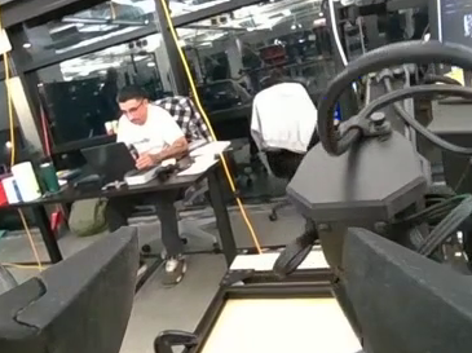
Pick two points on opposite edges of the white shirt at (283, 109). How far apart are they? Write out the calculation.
True span ≈ 51.0 cm
Opposite edges: (283, 83), (283, 149)
Span in pixels = 149 - 83 = 66 px
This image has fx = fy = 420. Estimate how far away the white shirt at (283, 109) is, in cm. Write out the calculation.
Depth = focal length × true span / span in pixels = 420 × 51.0 / 66 = 324.5 cm
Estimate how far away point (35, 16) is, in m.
3.655
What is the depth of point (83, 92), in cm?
390.2
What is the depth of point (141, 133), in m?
2.736
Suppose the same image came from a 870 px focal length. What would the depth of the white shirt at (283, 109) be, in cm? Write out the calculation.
Depth = focal length × true span / span in pixels = 870 × 51.0 / 66 = 672.3 cm
